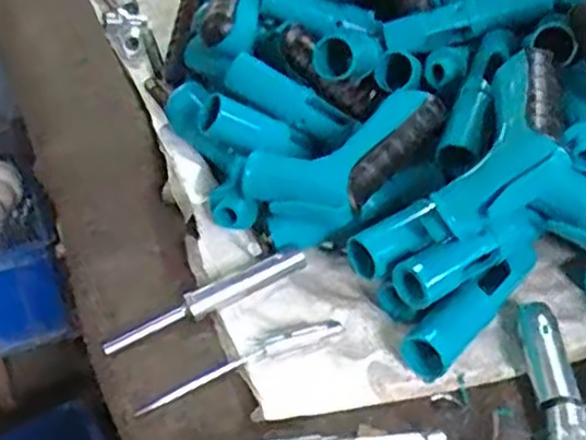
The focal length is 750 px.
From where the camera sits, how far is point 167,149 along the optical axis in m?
0.557

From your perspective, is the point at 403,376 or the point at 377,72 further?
the point at 377,72

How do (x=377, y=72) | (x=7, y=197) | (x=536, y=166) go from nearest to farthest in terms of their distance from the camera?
(x=536, y=166) → (x=377, y=72) → (x=7, y=197)

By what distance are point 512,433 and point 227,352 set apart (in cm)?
16.9

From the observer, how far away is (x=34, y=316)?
840 mm

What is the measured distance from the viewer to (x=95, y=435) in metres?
0.948

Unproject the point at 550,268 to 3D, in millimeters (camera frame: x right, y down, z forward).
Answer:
(175, 33, 514)

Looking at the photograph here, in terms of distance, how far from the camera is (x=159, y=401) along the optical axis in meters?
0.431

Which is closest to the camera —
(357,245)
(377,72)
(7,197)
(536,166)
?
(536,166)

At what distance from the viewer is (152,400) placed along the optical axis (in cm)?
43.2

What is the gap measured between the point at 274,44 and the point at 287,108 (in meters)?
0.095

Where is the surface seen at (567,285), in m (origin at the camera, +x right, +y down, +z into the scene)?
(0.183, 0.044, 0.503)

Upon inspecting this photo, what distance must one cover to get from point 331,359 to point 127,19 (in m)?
0.439

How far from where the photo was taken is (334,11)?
2.076 ft

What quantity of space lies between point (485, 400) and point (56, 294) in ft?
1.809

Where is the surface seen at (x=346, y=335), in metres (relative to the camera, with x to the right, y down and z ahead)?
(0.033, 0.071, 0.462)

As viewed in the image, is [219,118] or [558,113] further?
[219,118]

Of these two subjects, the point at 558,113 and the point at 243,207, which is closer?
the point at 558,113

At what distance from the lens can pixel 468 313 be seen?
45.0 cm

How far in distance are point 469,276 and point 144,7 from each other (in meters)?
0.509

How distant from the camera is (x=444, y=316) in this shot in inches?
17.42

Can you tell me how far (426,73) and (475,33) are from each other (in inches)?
2.00

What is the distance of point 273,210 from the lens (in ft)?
1.584
